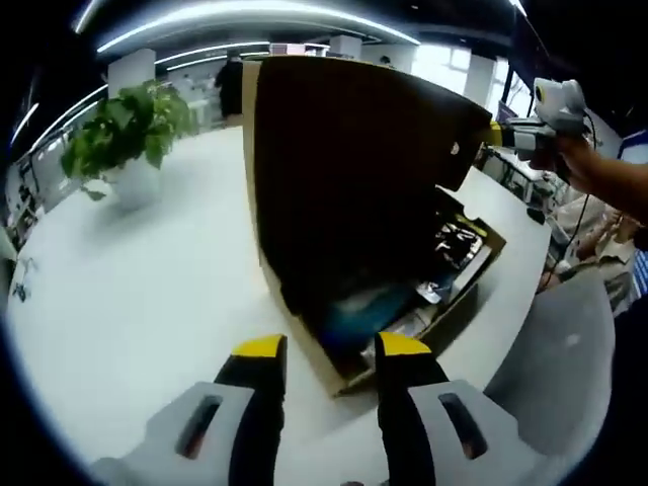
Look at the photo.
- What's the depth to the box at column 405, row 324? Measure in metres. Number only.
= 0.202
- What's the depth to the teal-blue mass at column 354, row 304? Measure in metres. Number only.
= 0.211
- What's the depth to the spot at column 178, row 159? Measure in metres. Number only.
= 0.555
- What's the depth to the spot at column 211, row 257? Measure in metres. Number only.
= 0.281
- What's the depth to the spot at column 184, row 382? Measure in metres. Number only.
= 0.151
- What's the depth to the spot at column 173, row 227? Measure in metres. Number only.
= 0.320
